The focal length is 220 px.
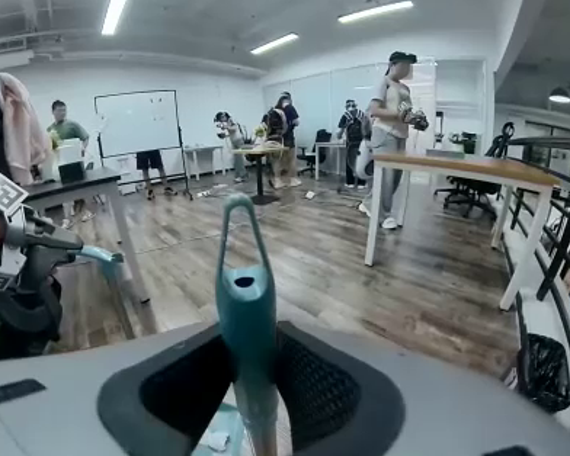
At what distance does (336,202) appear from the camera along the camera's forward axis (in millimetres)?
2898

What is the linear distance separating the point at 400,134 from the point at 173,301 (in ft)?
7.167

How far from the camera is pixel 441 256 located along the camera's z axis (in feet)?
5.228

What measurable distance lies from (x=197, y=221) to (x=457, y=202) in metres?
3.425

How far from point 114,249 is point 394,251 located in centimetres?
249.3

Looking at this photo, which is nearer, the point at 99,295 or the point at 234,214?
the point at 99,295

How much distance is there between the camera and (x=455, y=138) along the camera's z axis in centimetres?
141.7

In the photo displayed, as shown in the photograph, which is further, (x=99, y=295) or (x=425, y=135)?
(x=425, y=135)

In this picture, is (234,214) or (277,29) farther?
(277,29)

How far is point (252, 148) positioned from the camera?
2.662 m

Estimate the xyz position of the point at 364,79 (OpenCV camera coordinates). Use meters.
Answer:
(1.726, -3.060, 3.968)

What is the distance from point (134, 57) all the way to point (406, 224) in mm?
5439

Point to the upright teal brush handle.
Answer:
(245, 296)

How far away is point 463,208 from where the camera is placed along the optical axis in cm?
263.3

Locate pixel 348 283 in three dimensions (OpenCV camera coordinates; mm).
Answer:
(397, 349, 1354)

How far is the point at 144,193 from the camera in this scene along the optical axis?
148.06 inches

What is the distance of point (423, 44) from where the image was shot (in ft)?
9.835

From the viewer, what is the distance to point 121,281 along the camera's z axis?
129.6 cm
